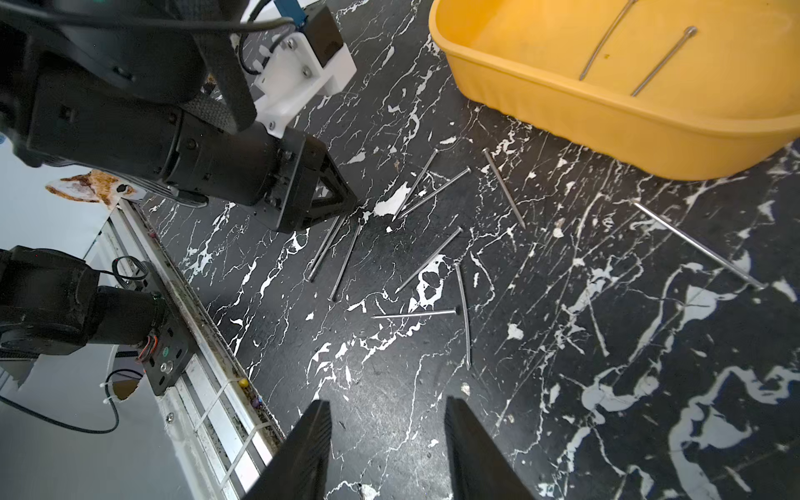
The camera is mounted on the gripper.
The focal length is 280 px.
Figure out whether the shallow round-cornered storage box at (721,122) lies left or right of the hand. Right.
How far must the jaws travel forward to reach the level of the shallow round-cornered storage box at (721,122)? ~7.7 cm.
How far should the fingers shift up or down, in the wrist frame, to be in line with the shallow round-cornered storage box at (721,122)? 8.0 cm up.
